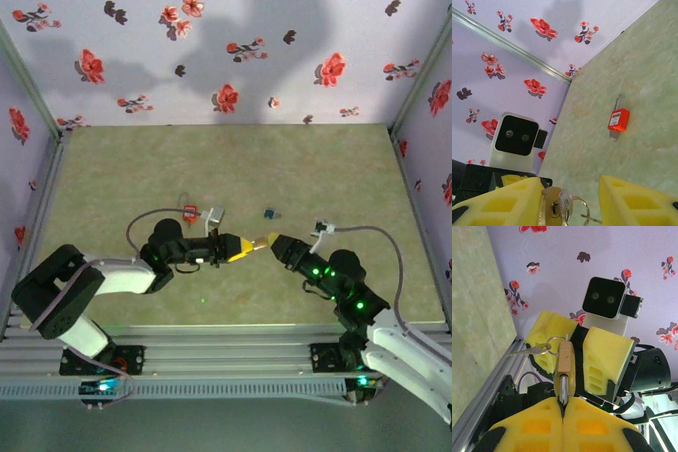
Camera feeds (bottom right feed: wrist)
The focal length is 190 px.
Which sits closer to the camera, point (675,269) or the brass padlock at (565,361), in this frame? brass padlock at (565,361)
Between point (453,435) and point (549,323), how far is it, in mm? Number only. 260
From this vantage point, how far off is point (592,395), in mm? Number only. 175
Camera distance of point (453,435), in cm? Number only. 27.9
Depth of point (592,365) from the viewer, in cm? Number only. 13.1
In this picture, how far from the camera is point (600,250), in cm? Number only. 58.2
